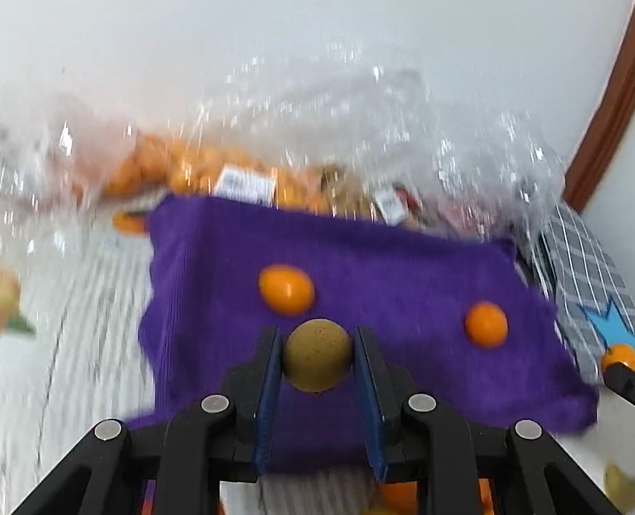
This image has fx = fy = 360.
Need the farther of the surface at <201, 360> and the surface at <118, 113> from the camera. The surface at <118, 113>.
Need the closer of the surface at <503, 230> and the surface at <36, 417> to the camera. The surface at <36, 417>.
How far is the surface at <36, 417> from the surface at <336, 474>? 7.0 inches.
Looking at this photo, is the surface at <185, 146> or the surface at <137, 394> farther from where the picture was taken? The surface at <185, 146>.
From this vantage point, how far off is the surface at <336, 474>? 7.1 inches.
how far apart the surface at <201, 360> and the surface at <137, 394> 1.8 inches.
